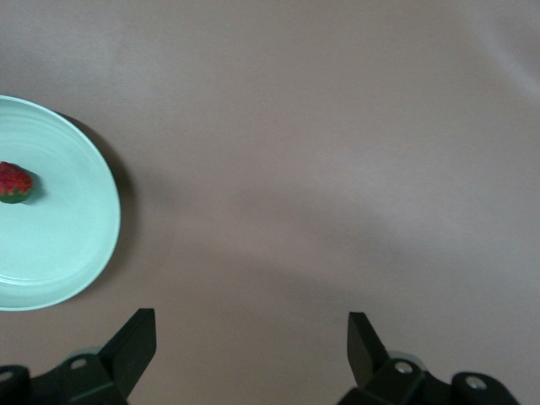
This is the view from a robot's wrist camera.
### What left-right and up-down translation of the end effector aligns it with the strawberry located at (15, 181), leaving depth alone? Answer in cm.
22.0cm left, 7.3cm up

### Give the two-axis move, ignoring depth, that centers the gripper on the pale mint-green plate located at (59, 235). Answer in cm.
20.0cm left, 1.9cm up

### How far does the hand have to reach forward to get level with the strawberry located at (15, 181)? Answer in cm.
13.2cm

### How far is the pale mint-green plate located at (59, 235) in front of your fingers, counting only the direction they point? Answer in cm.
15.7cm

